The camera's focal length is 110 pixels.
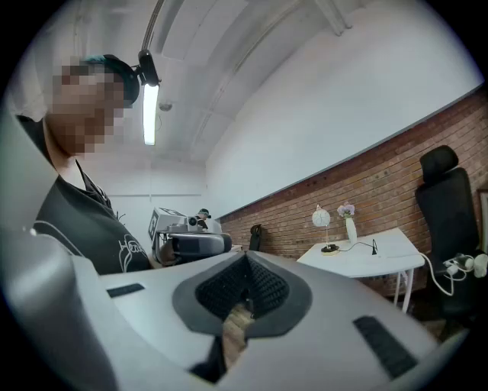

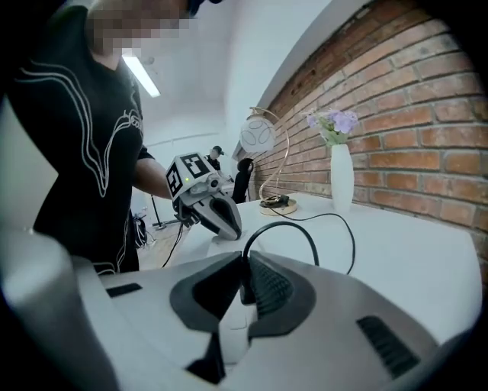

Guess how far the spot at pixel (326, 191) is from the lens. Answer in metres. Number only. 0.48
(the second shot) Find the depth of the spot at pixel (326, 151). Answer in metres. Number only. 0.44
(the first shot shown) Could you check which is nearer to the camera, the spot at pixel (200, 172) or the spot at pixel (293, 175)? spot at pixel (293, 175)
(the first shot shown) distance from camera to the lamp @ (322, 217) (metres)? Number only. 0.71
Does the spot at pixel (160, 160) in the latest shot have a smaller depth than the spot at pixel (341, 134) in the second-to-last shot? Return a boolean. False
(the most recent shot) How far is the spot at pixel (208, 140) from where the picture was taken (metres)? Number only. 2.74
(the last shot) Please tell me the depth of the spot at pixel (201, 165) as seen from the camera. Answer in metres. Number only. 0.22
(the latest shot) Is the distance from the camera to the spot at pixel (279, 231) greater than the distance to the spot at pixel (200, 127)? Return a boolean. False
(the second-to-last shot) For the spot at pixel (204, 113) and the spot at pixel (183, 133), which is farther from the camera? spot at pixel (183, 133)
